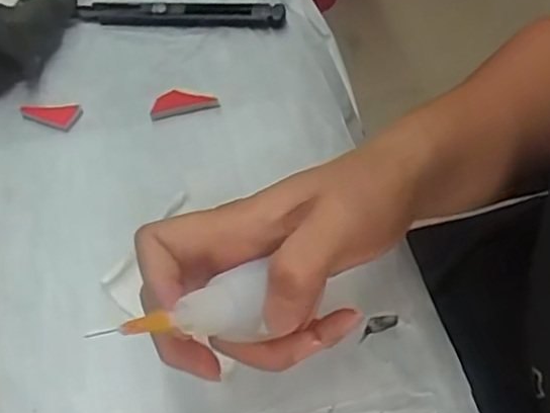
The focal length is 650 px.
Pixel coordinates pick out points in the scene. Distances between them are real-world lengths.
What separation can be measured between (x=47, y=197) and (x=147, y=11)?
0.141 m

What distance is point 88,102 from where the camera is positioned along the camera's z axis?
0.376 metres

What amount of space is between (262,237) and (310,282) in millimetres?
26

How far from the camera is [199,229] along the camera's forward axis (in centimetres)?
23.0

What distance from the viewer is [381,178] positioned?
9.28 inches

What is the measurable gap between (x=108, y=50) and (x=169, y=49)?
0.038 m

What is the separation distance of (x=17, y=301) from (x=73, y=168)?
0.079 metres

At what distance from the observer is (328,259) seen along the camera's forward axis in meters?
0.214

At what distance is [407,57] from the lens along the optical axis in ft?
5.579

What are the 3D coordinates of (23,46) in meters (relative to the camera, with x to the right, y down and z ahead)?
(-0.149, -0.095, 0.376)

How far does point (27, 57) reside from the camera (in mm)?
378

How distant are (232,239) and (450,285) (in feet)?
0.818

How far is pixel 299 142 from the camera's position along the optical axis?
0.355 meters

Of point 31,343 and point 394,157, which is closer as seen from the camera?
point 394,157

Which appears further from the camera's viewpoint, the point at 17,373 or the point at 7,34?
the point at 7,34

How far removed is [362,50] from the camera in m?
1.515

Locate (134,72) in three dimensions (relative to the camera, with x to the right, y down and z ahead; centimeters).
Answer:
(-8.5, -8.1, 38.8)

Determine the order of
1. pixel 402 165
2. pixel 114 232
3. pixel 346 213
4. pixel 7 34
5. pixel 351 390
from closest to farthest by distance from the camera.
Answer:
1. pixel 346 213
2. pixel 402 165
3. pixel 351 390
4. pixel 114 232
5. pixel 7 34

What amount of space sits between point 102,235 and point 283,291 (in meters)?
0.148

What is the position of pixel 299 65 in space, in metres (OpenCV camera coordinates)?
(0.014, -0.084, 0.391)

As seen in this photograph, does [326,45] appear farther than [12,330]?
Yes

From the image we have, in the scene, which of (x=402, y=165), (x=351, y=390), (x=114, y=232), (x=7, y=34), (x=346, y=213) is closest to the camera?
(x=346, y=213)

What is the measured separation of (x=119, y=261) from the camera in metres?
0.315
